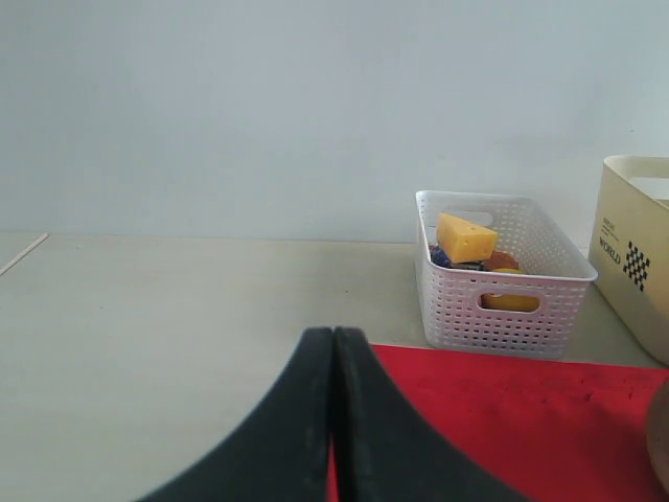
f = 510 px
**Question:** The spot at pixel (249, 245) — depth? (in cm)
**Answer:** approximately 67.8 centimeters

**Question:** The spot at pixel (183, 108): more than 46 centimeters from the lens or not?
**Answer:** yep

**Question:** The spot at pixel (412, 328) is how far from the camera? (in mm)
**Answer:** approximately 506 millimeters

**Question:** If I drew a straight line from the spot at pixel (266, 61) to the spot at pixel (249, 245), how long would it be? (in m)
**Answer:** approximately 0.233 meters

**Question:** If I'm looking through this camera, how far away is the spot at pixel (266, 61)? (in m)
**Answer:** approximately 0.592 meters

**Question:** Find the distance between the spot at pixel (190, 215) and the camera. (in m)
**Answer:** approximately 0.680 meters

